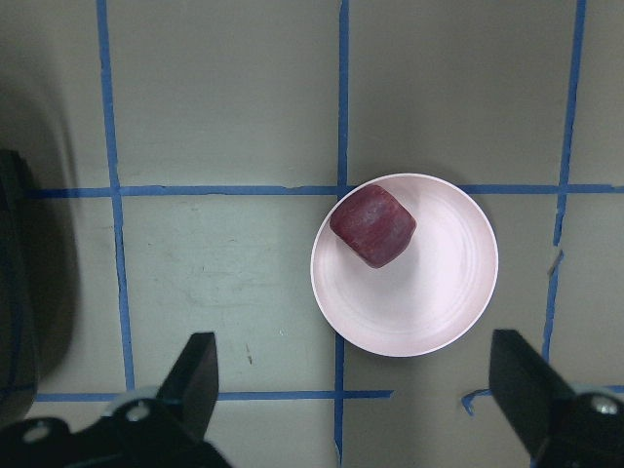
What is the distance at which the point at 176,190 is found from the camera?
475 mm

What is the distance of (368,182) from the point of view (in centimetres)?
45.7

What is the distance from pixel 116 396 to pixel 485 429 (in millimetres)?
414

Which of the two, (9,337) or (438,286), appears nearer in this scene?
(9,337)

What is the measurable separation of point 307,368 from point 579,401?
0.418m

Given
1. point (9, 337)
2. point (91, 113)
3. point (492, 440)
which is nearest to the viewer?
point (9, 337)

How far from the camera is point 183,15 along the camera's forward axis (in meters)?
0.454

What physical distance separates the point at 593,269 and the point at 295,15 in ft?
1.382

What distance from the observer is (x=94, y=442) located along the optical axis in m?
0.092

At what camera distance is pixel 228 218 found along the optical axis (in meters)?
0.481

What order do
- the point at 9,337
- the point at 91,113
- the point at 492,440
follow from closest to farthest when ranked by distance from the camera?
the point at 9,337
the point at 91,113
the point at 492,440

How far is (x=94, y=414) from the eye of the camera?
1.636ft

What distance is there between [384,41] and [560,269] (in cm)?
31.2

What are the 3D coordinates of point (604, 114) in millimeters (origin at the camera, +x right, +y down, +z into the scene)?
(311, -130, 484)

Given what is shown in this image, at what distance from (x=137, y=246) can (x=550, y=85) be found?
470mm

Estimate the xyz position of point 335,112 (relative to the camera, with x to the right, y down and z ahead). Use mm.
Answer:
(22, -129, 472)

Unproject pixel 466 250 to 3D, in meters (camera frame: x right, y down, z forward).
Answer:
(0.163, 0.015, 0.484)

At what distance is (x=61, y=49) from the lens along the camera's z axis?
0.455 metres

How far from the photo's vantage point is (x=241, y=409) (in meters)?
0.502

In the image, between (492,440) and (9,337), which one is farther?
(492,440)

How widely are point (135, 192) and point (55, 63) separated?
150 millimetres

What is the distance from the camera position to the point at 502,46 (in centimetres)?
47.2
